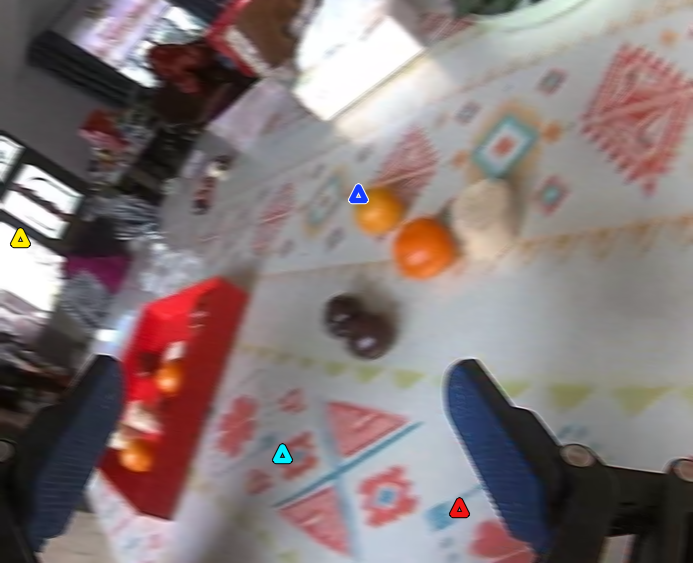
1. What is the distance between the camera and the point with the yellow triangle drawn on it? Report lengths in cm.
411.0 centimetres
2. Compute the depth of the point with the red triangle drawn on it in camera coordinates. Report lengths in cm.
17.3 centimetres
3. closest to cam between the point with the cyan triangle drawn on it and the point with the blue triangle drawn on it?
the point with the cyan triangle drawn on it
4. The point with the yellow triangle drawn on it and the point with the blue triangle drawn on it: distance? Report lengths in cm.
533.9 centimetres
